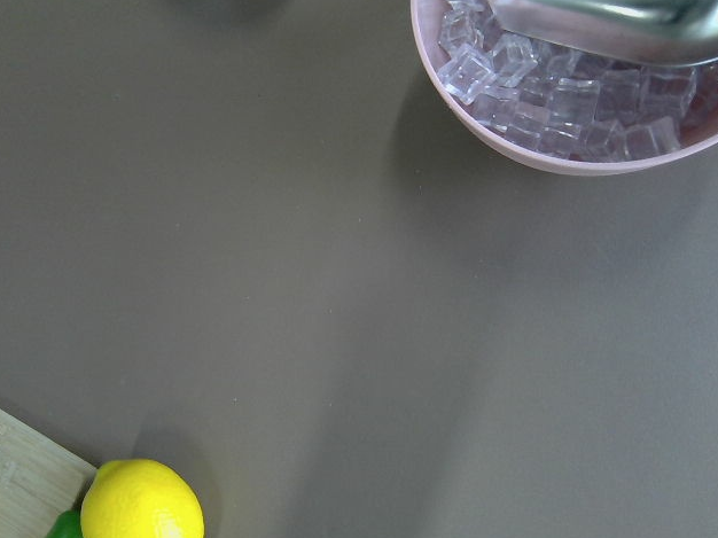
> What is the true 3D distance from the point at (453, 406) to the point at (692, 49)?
247 millimeters
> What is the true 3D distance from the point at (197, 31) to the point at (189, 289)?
211 millimeters
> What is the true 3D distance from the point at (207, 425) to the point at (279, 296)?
109 millimeters
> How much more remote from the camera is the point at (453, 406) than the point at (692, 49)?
85 millimeters
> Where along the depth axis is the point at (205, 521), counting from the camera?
383 millimeters
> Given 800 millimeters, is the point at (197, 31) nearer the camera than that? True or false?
True
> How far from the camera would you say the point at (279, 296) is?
391 millimeters
